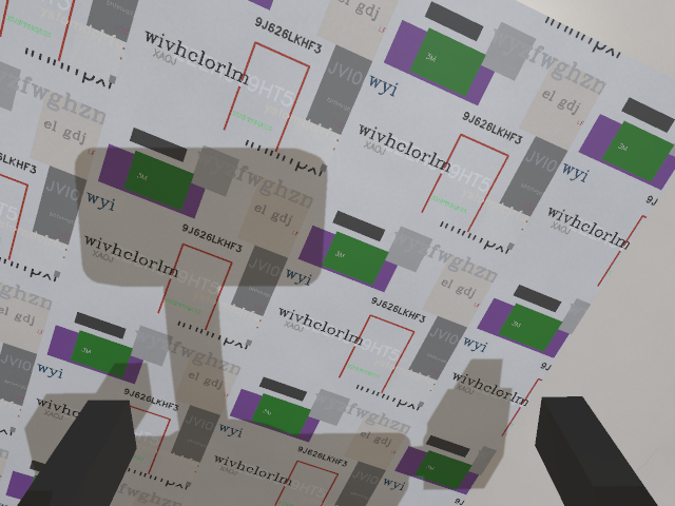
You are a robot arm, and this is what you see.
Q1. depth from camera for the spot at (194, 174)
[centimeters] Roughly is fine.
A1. 16

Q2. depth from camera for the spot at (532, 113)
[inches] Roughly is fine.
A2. 6

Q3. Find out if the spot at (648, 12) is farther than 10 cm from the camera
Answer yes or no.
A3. yes

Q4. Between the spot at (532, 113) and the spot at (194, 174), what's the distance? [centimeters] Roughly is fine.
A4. 10

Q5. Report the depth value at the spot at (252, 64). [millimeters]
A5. 153

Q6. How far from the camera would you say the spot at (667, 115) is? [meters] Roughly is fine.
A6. 0.16

